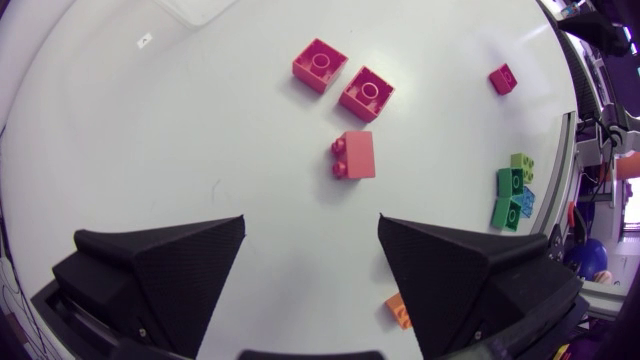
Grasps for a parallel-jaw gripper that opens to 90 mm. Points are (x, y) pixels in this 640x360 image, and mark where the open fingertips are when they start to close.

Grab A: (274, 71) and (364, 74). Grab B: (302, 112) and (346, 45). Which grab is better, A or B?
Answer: B

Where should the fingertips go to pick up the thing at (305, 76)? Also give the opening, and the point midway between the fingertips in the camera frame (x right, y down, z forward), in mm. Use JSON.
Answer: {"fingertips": [[295, 107], [342, 43]], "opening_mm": 76, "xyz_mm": [8, -76, 177]}

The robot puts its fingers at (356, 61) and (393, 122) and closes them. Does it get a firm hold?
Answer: Yes

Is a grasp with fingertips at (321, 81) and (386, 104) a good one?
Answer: No

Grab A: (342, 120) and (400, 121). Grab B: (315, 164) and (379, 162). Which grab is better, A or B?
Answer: B

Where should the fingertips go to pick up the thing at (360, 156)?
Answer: [[318, 159], [376, 157]]

